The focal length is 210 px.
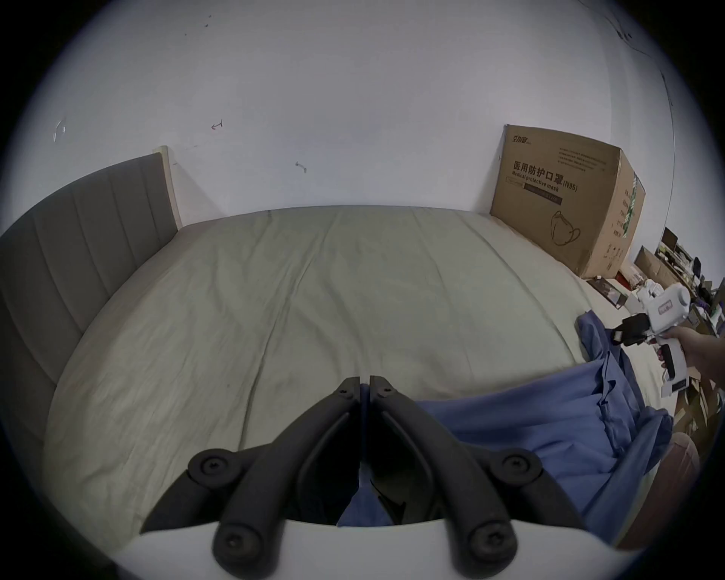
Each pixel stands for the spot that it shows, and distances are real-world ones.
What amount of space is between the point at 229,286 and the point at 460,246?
0.57 metres

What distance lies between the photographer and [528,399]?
18.3 centimetres

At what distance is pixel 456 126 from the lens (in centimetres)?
68.8

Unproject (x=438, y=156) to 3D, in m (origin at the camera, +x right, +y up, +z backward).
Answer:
(0.328, 0.578, -0.772)

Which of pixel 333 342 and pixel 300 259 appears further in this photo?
pixel 300 259

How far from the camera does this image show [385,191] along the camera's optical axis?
2.749 ft

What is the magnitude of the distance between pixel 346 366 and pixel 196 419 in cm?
19.4

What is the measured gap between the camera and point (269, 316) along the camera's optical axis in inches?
12.13

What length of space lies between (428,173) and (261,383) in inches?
37.22

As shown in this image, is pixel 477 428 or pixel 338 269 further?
pixel 338 269

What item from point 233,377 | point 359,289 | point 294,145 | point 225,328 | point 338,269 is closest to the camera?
point 233,377

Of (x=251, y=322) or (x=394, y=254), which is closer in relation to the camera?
(x=251, y=322)

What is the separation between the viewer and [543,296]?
0.38 meters

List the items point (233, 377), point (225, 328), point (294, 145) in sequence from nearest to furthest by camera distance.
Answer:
point (233, 377), point (225, 328), point (294, 145)

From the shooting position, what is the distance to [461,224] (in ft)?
2.36

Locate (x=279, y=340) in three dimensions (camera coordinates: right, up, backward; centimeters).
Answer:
(-11.2, -6.7, -27.3)

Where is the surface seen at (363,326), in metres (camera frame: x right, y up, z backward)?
(0.001, -0.050, -0.302)

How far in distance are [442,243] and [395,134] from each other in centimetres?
51.5

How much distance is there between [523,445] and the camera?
0.498ft

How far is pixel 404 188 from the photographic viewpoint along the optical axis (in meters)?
0.84

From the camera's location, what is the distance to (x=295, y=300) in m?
0.34

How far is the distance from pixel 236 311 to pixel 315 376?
0.602ft

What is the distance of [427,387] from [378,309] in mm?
144
